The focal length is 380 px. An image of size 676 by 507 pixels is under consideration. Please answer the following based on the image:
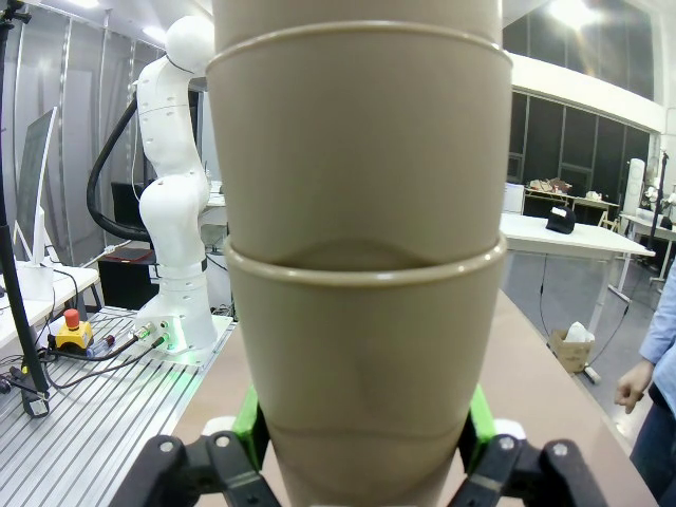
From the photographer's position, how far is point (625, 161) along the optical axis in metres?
5.57

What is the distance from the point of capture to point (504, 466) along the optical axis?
0.08 meters

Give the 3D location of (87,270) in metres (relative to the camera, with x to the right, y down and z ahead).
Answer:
(-0.768, 0.007, 0.974)

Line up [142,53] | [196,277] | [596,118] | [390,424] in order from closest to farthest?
[390,424]
[196,277]
[142,53]
[596,118]

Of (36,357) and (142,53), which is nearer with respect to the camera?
(36,357)

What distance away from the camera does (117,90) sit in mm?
3673

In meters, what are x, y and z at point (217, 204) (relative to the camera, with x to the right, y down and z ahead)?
(-0.848, -0.453, 2.524)

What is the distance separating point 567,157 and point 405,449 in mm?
7409

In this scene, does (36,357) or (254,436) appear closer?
(254,436)

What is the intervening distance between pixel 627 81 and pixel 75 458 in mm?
8022

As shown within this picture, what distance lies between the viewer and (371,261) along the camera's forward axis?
71mm

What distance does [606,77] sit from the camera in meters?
4.79

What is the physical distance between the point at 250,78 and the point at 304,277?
0.131 ft

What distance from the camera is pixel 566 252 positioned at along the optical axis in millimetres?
1663

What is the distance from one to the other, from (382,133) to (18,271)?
1.08 meters

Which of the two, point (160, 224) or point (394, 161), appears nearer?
point (394, 161)

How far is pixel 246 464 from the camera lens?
0.291ft

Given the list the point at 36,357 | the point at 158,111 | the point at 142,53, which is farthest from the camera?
the point at 142,53

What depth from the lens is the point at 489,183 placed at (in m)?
0.07

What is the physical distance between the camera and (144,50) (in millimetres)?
3976

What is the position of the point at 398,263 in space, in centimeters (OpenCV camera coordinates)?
(1.2, -0.1, 7.1)

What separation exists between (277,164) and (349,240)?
0.065ft

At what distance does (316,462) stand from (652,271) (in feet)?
22.70
